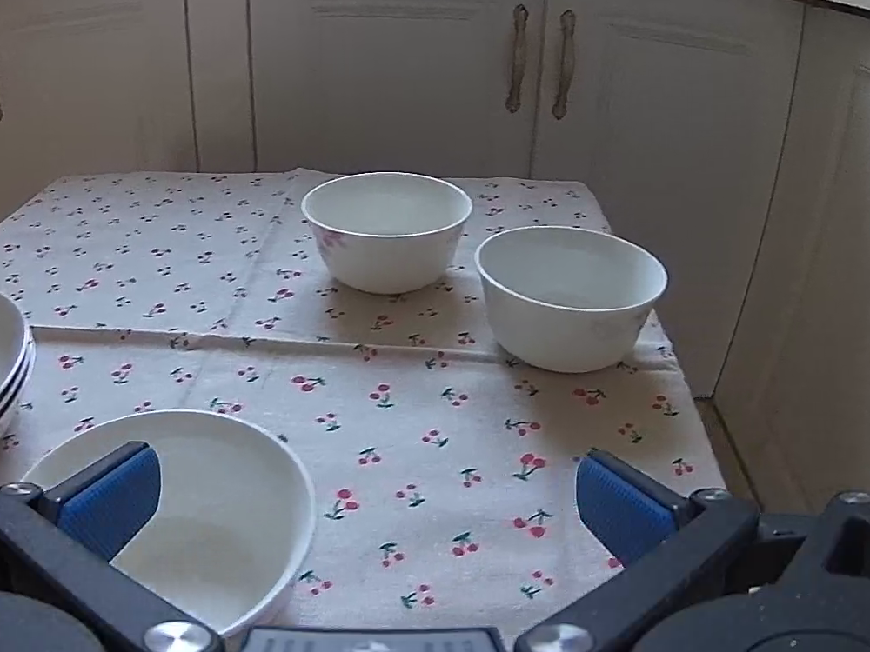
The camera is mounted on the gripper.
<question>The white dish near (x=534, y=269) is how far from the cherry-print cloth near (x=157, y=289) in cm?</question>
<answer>25.3 centimetres</answer>
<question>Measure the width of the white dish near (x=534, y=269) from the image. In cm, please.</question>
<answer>8.6 centimetres</answer>
